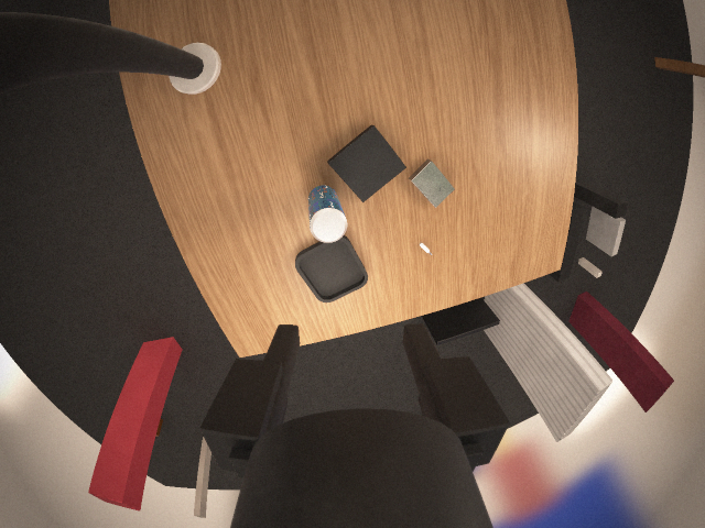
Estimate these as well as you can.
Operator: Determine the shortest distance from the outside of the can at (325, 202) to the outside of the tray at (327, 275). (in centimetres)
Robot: Roughly 4.8cm
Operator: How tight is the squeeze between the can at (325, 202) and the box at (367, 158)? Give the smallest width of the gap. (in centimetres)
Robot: Roughly 2.5cm
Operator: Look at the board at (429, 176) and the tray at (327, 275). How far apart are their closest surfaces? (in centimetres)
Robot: Roughly 16.2cm
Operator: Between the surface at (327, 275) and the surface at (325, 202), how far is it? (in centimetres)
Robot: Roughly 21.6cm
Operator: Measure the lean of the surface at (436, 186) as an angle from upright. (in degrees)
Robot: Roughly 89 deg
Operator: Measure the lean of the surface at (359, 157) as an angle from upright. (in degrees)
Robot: Roughly 90 deg
